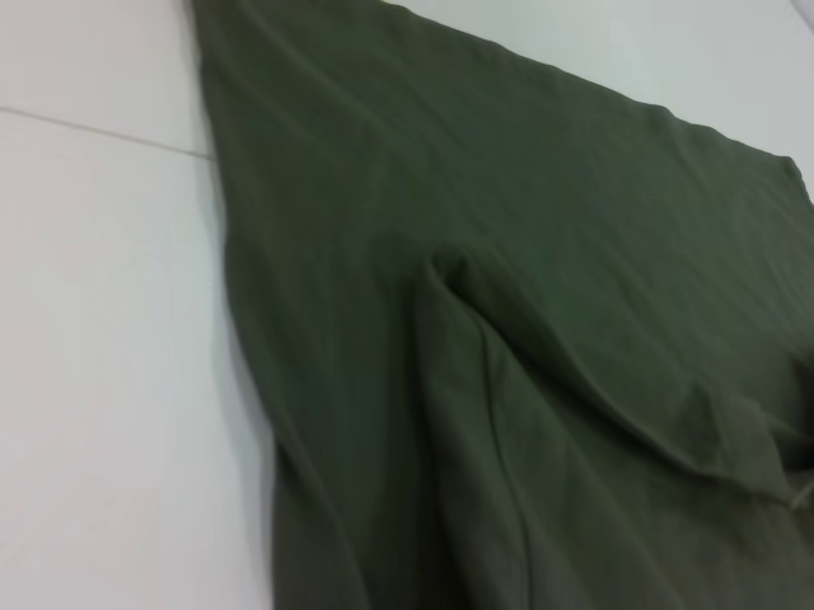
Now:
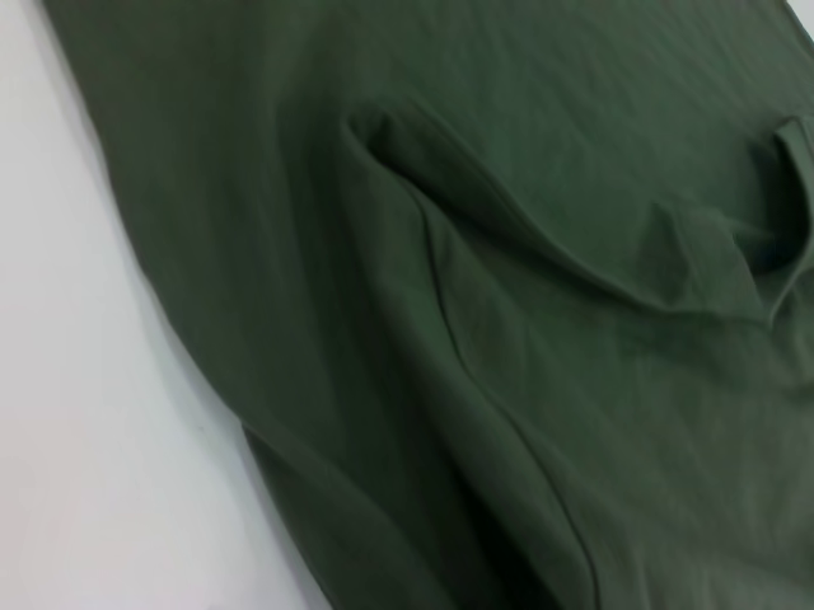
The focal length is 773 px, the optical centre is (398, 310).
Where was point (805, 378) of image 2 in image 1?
out of view
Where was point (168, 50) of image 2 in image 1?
[291, 260]
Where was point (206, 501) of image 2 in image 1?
out of view
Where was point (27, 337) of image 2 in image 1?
[149, 514]
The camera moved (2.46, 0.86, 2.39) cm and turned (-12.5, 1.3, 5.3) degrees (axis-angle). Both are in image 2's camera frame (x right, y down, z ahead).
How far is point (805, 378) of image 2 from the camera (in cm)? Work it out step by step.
Same point in image 1: out of view, so can't triangulate
Depth ~ 35.2 cm
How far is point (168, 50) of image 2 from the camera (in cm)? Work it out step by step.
Same point in image 1: (291, 260)
Lens distortion: small
Without the rotation = (291, 260) rotated by (12.5, -1.3, -5.3) degrees = (256, 97)
Parallax in x = 256 - 168 = 88 px
Pixels from centre = 256 - 398 = -142 px
Depth = (focal length * move right - pixels from centre * move ahead) / parallax = (773 * 2.46 - (-142) * 2.39) / 88 = (1901.58 - (-339.38)) / 88 = 2240.96 / 88 = 25.5 cm
